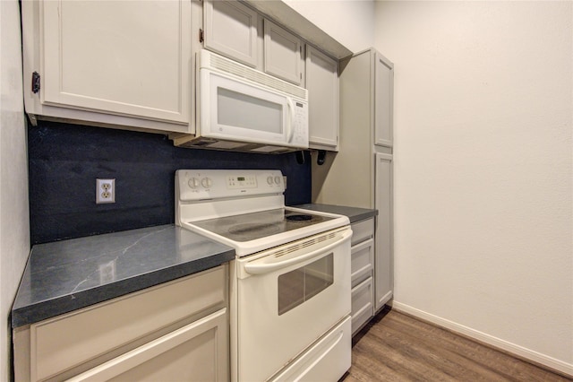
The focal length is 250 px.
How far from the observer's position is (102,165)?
3.78 feet

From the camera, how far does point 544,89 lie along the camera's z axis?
4.90 feet

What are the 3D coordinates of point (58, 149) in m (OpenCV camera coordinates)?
(-0.97, -0.18, 1.05)

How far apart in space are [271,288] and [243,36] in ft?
4.23

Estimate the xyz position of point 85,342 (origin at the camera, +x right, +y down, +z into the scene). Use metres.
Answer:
(-0.52, 0.39, 0.63)

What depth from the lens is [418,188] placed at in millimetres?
2016

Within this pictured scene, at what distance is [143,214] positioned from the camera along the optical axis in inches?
50.1

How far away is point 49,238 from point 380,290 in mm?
2066

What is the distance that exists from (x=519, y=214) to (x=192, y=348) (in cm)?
201

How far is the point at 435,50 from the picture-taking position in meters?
1.91

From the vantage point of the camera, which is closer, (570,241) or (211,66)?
(211,66)

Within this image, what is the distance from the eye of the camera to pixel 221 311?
0.91 meters

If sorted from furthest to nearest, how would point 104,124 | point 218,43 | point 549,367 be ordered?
1. point 549,367
2. point 218,43
3. point 104,124

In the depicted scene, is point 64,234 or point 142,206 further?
point 142,206

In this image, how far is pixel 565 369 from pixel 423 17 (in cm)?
255

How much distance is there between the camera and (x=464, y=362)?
5.10 feet

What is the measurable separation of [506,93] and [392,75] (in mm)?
793

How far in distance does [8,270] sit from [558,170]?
8.01ft

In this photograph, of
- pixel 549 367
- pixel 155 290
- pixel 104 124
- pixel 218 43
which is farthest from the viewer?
pixel 549 367

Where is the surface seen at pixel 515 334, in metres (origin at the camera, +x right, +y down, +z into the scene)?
(1.51, 0.94, 1.62)

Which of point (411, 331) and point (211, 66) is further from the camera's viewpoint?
point (411, 331)

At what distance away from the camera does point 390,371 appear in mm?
1480

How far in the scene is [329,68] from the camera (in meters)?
1.92
